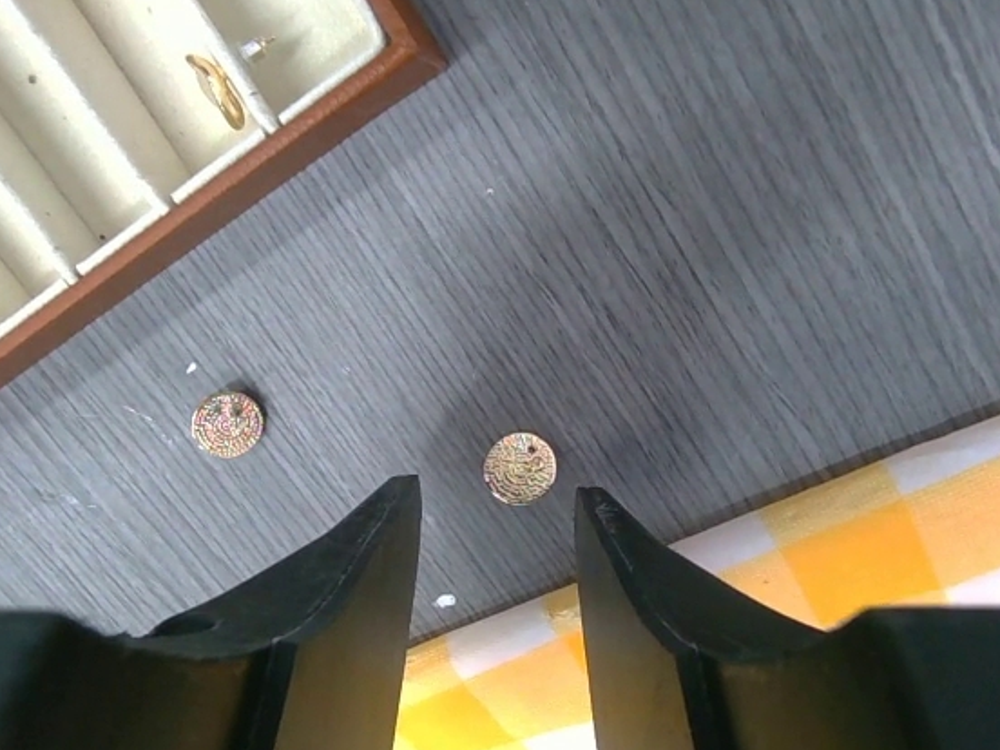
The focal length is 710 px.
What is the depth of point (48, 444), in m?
0.171
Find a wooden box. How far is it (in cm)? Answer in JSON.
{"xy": [107, 118], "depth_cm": 12.3}
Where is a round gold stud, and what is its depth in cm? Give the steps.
Position in the image: (522, 461)
Endpoints: (484, 469), (555, 469)
Size in the image = 555 − 484 = 71 px
Physical size ≈ 1.6 cm
Depth = focal length × physical size ÷ size in the image = 710 × 1.6 ÷ 71 = 16.0 cm
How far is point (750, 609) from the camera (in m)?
0.082
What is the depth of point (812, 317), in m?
0.139
